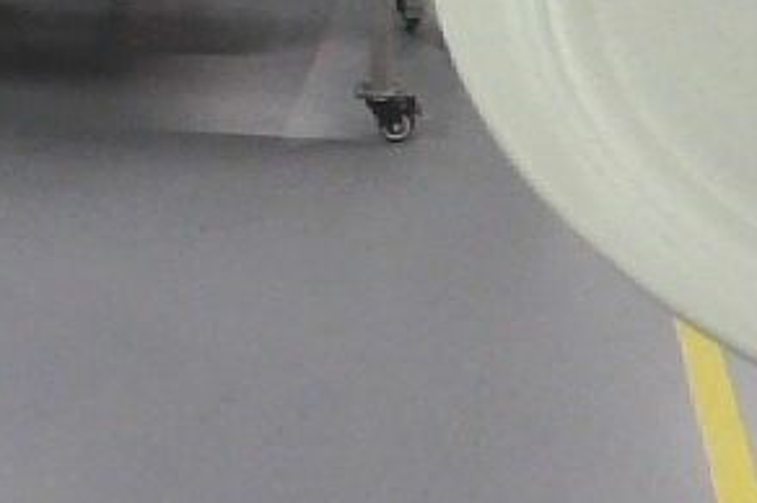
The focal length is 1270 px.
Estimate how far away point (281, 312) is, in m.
1.909
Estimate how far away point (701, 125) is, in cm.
24.2
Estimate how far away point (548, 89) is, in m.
0.246
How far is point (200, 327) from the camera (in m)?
1.876
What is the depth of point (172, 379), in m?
1.751
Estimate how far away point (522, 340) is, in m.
1.761
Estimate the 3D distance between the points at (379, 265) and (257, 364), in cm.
35.1
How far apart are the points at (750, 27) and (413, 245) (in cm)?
185.1
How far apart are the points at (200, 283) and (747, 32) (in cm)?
176.5
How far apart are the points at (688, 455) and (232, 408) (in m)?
0.583
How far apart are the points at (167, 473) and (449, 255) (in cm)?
65.6
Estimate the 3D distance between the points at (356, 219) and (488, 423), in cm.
67.1
